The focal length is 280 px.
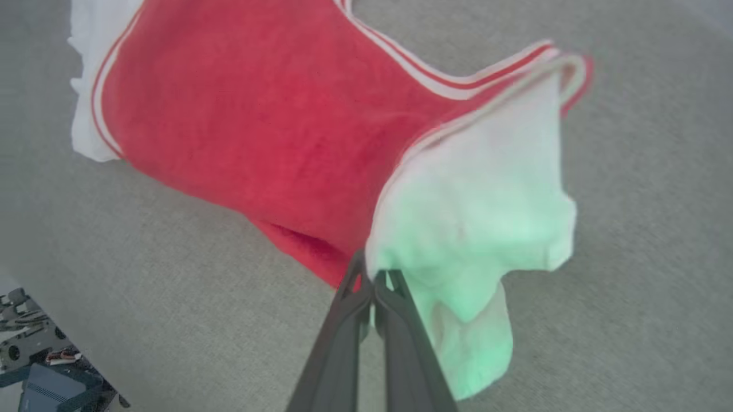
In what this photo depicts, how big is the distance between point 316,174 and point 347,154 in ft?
0.066

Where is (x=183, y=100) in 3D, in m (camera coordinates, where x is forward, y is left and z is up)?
(0.166, 0.109, 0.063)

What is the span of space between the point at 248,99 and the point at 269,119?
18 mm

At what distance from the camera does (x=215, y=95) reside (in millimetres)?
164

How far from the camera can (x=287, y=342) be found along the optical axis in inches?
6.71

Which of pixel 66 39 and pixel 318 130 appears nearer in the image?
pixel 318 130

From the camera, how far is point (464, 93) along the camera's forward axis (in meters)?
0.157

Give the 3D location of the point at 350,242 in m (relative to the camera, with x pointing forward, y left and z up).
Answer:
(0.154, 0.009, -0.020)

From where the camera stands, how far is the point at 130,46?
168 mm

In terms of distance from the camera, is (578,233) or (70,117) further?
(70,117)

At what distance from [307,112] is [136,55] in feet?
0.382

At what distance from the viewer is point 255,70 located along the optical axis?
162 millimetres

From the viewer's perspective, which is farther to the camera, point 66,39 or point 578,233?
point 66,39

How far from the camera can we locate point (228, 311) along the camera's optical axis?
0.577ft

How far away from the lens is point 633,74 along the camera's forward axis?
0.171 metres

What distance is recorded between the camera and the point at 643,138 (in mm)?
165

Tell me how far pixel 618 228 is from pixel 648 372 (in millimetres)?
83

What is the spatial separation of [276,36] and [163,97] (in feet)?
0.256

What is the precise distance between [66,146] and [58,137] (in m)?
0.012

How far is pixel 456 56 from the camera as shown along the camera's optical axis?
17.4cm

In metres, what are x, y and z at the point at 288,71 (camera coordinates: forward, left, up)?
(0.160, 0.044, 0.077)
